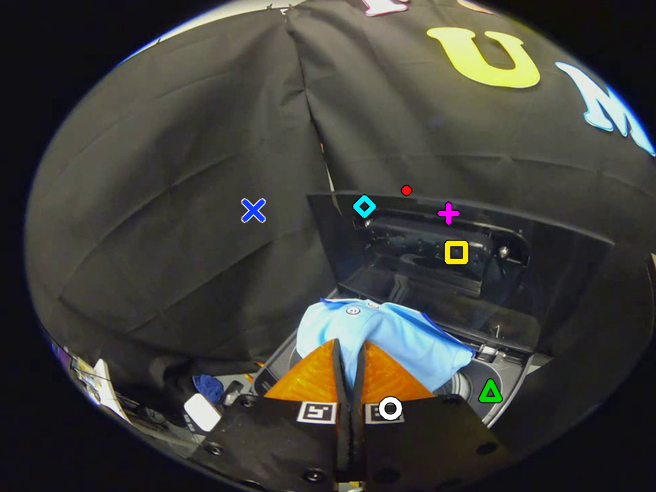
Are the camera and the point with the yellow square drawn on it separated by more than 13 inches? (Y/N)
N.
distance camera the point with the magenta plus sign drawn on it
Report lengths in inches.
6.7 inches.
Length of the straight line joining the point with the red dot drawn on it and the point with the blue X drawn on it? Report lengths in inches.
20.2 inches.
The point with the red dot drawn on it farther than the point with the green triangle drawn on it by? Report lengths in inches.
20.2 inches.
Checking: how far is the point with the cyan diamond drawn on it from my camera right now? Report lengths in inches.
9.1 inches.
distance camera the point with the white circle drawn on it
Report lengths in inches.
2.3 inches.
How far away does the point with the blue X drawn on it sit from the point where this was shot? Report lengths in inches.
28.2 inches.
